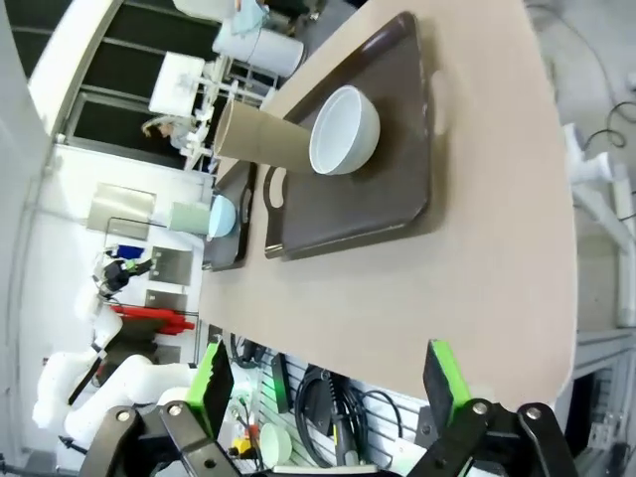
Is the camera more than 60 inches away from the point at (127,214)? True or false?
true

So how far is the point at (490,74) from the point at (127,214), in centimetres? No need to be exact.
404

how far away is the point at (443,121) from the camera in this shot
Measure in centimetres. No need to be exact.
37

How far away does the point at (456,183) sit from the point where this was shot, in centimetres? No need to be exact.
34

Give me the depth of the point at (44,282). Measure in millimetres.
3267

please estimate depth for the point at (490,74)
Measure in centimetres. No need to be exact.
30

